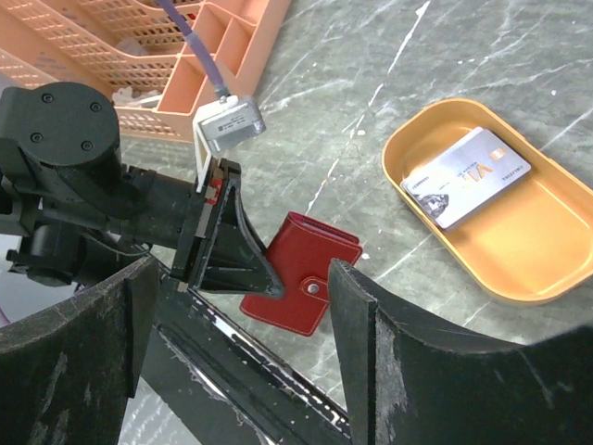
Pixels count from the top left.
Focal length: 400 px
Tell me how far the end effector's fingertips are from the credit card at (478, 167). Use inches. 11.4 inches, roughly.
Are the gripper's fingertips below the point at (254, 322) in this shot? No.
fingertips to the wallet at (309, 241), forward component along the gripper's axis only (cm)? The wallet at (309, 241) is 12.7 centimeters ahead.
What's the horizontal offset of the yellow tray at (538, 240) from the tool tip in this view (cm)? For the yellow tray at (538, 240): 23.7 centimeters to the right.
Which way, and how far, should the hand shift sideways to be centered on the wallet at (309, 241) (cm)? Maybe 5.0 centimeters to the right.
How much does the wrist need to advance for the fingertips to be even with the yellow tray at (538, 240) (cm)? That'd be 11.9 centimeters.
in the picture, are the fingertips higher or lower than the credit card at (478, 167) The fingertips are lower in the picture.
